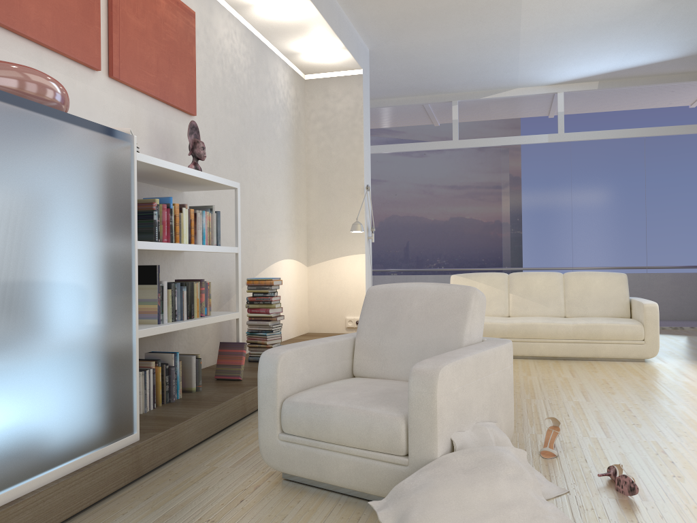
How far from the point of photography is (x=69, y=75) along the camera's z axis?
131 inches

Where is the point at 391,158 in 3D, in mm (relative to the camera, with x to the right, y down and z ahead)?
(1018, -2469, 14450)

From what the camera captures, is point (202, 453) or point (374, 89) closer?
point (202, 453)

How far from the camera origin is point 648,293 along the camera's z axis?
8603 millimetres

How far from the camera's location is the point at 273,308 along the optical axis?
5005 millimetres

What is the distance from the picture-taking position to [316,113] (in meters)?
7.17

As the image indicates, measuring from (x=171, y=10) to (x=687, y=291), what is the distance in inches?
301

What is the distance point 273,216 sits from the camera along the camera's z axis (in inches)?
244

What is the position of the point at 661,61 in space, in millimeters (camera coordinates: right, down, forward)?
(4110, -2625, 7933)

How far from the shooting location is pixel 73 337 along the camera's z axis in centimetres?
236

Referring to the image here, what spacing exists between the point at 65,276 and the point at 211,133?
281cm

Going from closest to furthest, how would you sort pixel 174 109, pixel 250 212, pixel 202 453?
pixel 202 453 → pixel 174 109 → pixel 250 212

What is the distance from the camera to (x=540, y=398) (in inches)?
167

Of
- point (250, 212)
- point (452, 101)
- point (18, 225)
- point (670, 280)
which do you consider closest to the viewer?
point (18, 225)

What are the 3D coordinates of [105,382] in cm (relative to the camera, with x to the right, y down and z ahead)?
(-102, 51, 254)

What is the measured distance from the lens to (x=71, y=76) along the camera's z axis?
3.34 meters

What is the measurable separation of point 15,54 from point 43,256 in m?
1.35

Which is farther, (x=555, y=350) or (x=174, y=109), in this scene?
(x=555, y=350)

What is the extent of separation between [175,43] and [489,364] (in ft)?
10.6

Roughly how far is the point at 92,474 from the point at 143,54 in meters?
2.71

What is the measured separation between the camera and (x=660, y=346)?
22.3ft

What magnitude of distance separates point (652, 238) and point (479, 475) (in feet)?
24.9

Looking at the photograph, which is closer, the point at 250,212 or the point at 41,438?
the point at 41,438
